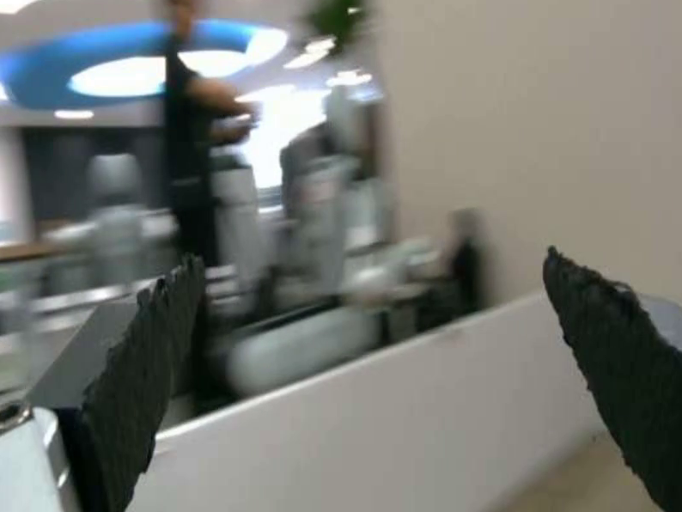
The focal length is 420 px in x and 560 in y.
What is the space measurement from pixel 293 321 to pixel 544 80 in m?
1.195

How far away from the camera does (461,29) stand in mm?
1921

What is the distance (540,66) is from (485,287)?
0.737 m

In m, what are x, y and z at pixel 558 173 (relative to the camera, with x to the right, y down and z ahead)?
(0.848, -0.239, 1.621)

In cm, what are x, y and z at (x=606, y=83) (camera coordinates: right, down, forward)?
(92.7, -45.0, 145.5)

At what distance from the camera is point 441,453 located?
1000 mm

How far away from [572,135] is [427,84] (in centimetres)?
76.6

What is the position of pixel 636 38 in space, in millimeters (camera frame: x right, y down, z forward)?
(969, -536, 1373)

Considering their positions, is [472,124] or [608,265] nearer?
[608,265]

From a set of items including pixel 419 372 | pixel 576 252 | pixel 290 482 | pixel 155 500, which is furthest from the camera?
pixel 576 252

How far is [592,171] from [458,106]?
0.656 meters

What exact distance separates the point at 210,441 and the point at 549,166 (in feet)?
4.913

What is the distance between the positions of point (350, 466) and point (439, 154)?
1511 millimetres

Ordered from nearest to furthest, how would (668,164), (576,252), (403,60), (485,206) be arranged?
1. (668,164)
2. (576,252)
3. (485,206)
4. (403,60)

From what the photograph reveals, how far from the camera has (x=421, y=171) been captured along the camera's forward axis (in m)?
2.217

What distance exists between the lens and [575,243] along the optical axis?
1.594 metres

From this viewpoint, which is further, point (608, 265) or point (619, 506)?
point (608, 265)

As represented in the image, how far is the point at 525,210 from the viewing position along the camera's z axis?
1.751 meters

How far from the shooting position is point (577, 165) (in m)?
1.561

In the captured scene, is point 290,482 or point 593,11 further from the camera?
point 593,11

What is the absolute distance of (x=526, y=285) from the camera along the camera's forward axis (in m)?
1.778

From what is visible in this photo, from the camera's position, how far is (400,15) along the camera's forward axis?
7.265 ft

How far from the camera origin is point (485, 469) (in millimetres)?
1087
